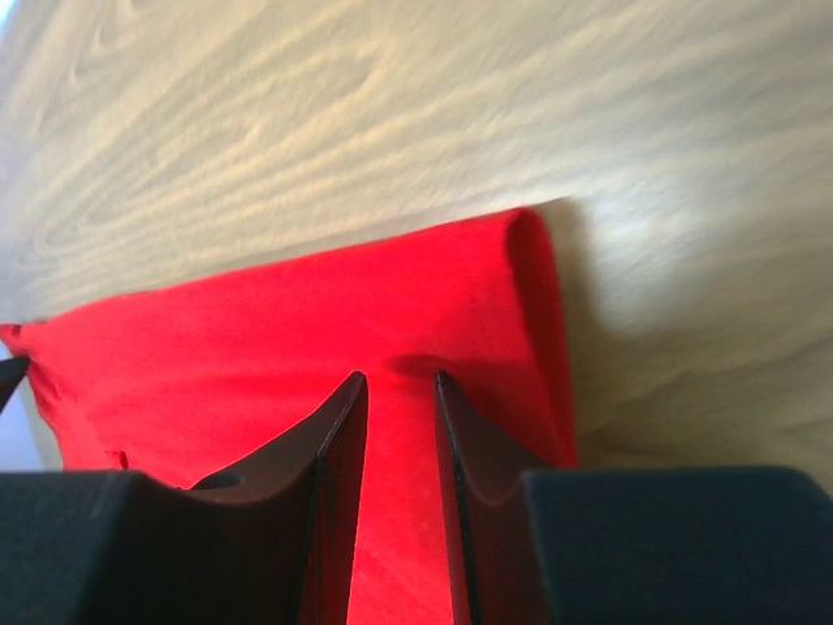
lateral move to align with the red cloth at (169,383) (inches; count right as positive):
-5
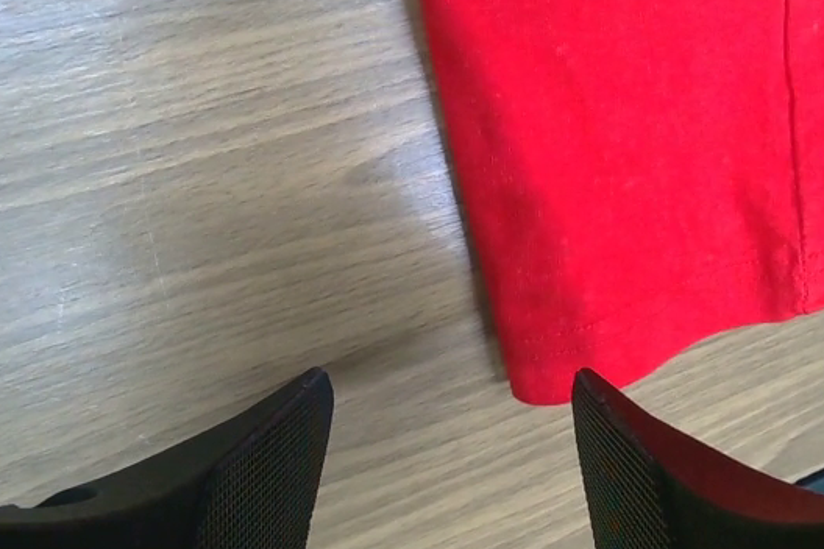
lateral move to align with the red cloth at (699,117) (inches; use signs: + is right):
3
